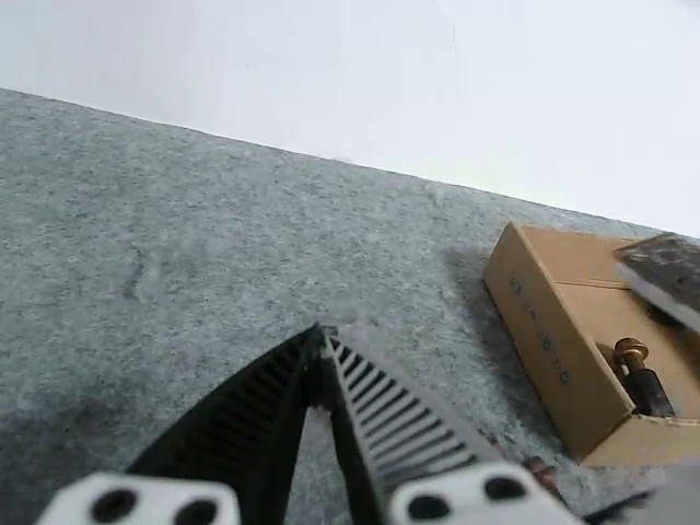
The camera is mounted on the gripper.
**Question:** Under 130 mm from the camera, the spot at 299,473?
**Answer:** no

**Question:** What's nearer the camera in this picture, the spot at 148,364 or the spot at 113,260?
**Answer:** the spot at 148,364

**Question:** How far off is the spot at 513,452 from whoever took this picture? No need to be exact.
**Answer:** about 248 mm

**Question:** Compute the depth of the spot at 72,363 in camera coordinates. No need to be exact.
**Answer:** about 231 mm

